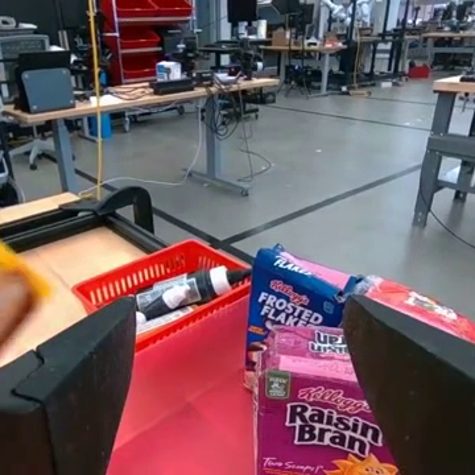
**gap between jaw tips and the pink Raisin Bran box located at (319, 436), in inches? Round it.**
roughly 6 inches

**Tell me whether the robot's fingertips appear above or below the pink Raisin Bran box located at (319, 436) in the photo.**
above

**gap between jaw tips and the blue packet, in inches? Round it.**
roughly 7 inches

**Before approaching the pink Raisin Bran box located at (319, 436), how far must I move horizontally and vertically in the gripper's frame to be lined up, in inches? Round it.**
2 inches right and 4 inches down

